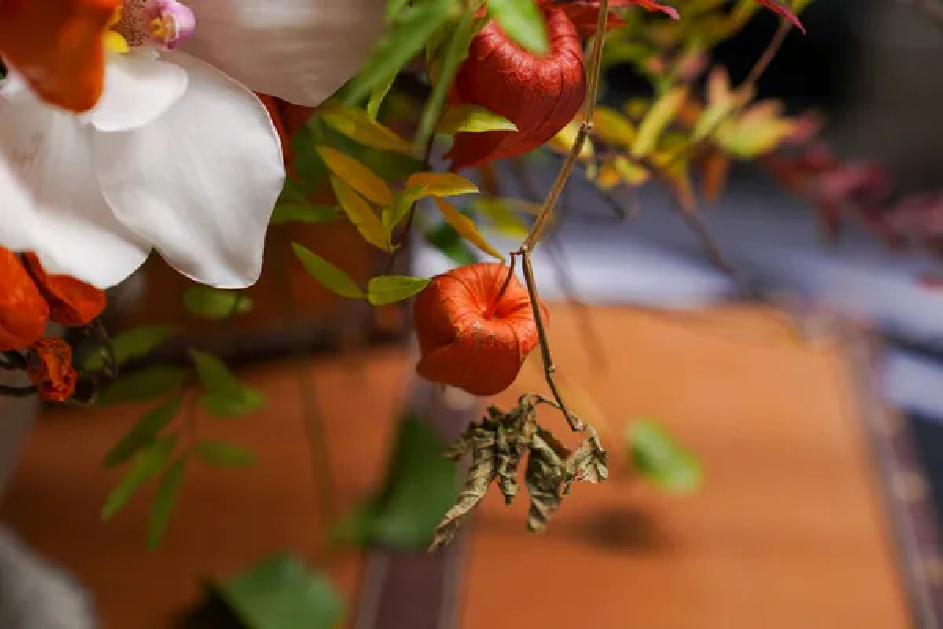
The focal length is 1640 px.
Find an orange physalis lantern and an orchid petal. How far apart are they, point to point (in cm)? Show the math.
Orange physalis lantern: pixel (519, 90), depth ≈ 47.7 cm
Orchid petal: pixel (197, 178), depth ≈ 46.7 cm
Gap in the image plane ≈ 9.6 cm
Depth gap = 47.7 - 46.7 = 1.0 cm
Straight-line distance = √(gap in the image plane² + depth gap²) = √(9.6² + 1.0²) = 9.7 cm
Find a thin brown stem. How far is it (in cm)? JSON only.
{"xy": [546, 343], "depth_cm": 48.5}
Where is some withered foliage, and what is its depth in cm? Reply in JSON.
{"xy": [505, 463], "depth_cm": 49.5}
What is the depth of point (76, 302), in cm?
47.1
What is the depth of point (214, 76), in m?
0.478
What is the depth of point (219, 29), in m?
0.486
